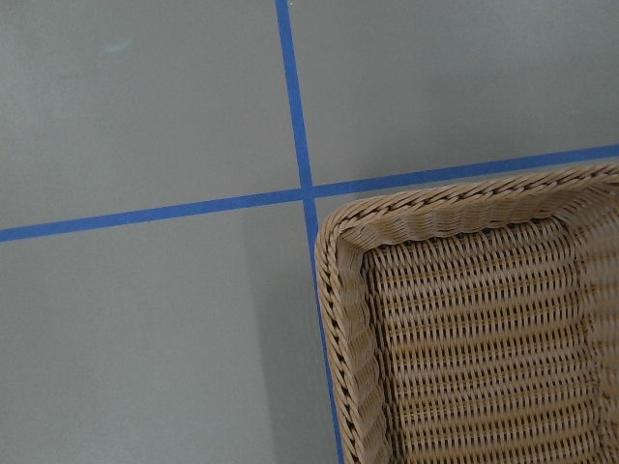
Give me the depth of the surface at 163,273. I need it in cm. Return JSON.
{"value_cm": 37.1}
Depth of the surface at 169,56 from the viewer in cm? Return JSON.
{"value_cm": 37.5}
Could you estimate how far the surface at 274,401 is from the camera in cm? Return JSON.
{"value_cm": 37.0}
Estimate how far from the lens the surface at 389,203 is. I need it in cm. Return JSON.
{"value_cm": 31.1}
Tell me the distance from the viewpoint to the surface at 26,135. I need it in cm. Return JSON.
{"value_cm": 37.3}
